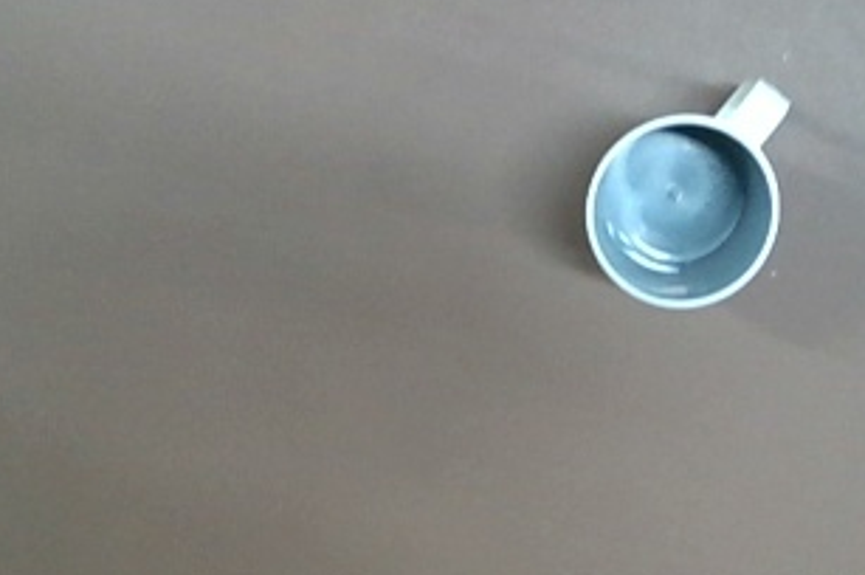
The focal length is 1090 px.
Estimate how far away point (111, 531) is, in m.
0.604
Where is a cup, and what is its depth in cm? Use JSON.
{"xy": [680, 209], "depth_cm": 55.4}
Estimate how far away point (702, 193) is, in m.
0.551
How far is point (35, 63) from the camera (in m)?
0.580
